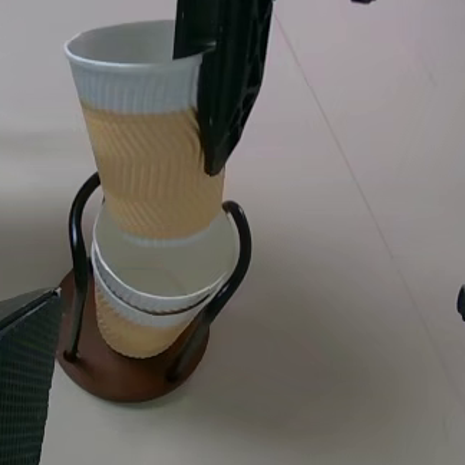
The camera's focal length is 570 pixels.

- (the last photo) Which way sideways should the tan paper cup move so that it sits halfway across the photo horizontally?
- right
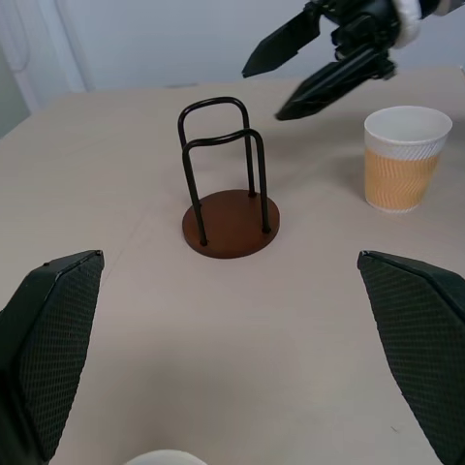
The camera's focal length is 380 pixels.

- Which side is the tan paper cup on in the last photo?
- right
